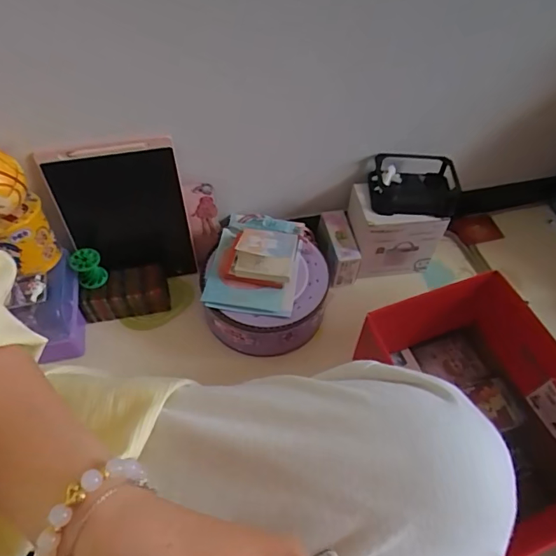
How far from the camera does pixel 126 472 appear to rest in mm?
196

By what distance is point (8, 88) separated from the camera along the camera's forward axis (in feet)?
1.858

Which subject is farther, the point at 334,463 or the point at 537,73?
the point at 537,73

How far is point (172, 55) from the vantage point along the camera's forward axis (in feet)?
1.767

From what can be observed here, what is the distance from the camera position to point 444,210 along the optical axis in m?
0.718

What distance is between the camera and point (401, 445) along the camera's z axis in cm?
25.3

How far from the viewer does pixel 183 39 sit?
497 mm

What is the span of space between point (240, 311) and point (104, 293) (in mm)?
235

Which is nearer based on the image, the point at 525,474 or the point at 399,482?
the point at 399,482

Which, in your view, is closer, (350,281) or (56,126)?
(56,126)

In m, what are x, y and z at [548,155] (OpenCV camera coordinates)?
(0.481, -0.218, 0.827)

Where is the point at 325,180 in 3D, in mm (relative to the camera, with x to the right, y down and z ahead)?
(84, -173, 827)

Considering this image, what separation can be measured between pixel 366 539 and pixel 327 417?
6.5cm

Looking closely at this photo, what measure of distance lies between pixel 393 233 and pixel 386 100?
0.208 m

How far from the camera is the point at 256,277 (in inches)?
27.80

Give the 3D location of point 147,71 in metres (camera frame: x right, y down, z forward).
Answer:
(-0.159, -0.252, 0.566)

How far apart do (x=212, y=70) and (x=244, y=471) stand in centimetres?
47.1

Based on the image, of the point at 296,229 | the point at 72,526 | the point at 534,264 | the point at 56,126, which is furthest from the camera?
the point at 534,264

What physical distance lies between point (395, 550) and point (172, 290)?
652 mm

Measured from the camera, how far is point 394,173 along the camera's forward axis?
2.486 feet

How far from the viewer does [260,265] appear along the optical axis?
69.0cm

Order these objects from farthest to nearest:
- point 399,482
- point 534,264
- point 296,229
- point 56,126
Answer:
point 534,264 → point 296,229 → point 56,126 → point 399,482

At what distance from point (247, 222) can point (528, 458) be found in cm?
52.9
